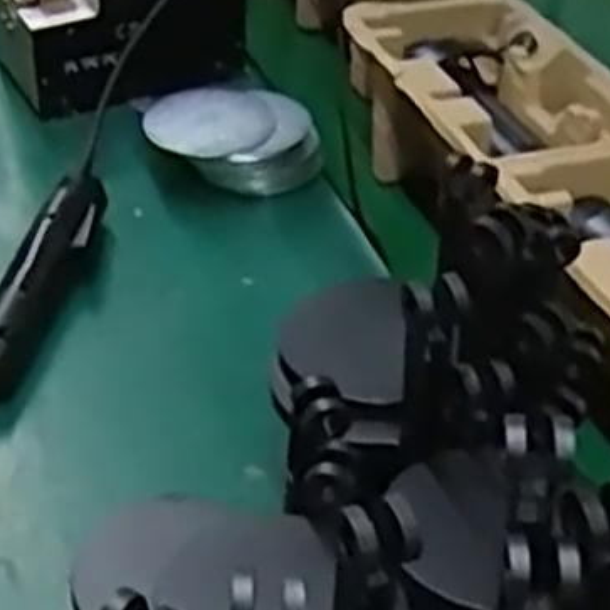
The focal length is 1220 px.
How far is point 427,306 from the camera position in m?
0.511

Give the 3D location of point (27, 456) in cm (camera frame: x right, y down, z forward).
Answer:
(-15.3, 8.4, 67.0)

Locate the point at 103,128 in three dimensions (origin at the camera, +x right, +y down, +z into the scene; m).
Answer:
(-0.154, -0.135, 0.915)

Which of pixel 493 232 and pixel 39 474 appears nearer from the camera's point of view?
pixel 493 232

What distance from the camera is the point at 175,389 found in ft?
2.389

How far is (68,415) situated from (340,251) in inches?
9.01

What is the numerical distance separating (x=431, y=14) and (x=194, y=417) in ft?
1.224

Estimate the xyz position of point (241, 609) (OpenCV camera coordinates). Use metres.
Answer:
(-0.020, 0.094, 0.382)

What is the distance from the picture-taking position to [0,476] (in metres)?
0.654

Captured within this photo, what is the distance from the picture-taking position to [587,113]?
31.52 inches

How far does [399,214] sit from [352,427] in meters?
0.372

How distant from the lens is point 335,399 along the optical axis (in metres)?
0.544

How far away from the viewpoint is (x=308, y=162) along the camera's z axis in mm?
878

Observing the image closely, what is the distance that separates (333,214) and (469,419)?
1.077 ft

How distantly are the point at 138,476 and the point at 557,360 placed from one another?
0.790ft

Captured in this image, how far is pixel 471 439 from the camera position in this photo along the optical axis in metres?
0.560

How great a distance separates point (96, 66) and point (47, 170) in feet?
0.341

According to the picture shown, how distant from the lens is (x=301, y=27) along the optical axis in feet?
3.681

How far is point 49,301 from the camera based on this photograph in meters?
0.746
